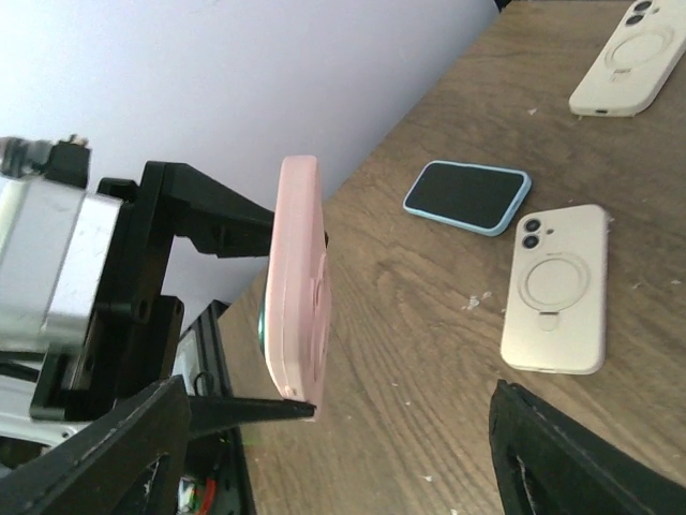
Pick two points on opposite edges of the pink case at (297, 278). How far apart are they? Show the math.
Real span: about 8.7 cm
Edge pixels: (287, 398), (308, 156)
Apparent span = sqrt((308 - 287)^2 + (398 - 156)^2) = 243 px
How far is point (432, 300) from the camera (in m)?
0.446
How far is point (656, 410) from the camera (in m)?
0.275
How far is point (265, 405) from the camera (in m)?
0.171
